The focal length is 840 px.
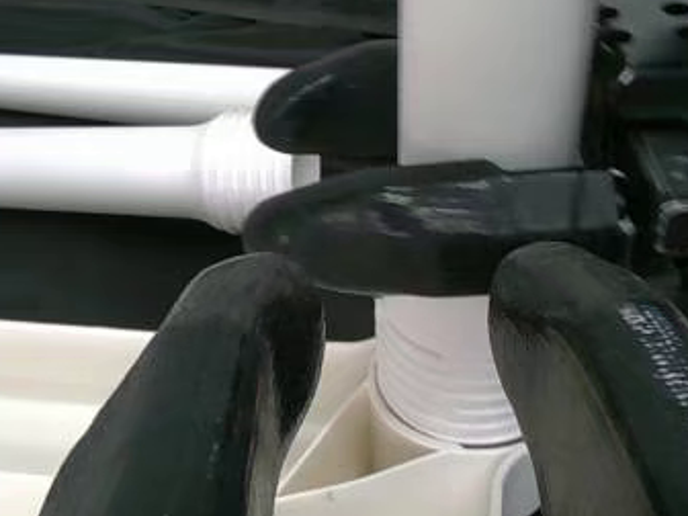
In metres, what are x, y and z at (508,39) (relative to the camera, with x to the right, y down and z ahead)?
(0.030, -0.039, 0.148)

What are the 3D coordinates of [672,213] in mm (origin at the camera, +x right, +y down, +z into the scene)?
(55, -7, 141)

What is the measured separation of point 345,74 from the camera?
0.194 meters

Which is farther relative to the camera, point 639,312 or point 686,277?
point 686,277

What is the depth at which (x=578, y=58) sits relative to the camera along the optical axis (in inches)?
6.04

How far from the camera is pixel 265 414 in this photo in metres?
0.072

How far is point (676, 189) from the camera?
0.143 meters

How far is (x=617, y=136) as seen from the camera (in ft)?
0.515

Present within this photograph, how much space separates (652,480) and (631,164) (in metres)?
0.102

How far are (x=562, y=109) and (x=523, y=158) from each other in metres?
0.012

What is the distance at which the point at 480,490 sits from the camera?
20.3cm

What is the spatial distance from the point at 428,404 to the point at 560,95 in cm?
8.1

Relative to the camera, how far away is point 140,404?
0.217 feet

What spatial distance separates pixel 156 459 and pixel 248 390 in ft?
0.034

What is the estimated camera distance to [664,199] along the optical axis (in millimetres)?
142

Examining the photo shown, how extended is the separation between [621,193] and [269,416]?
100 mm

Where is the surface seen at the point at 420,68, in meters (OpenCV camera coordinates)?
(0.015, -0.036, 0.157)

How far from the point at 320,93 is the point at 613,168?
7.1cm

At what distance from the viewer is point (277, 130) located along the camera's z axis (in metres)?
0.201
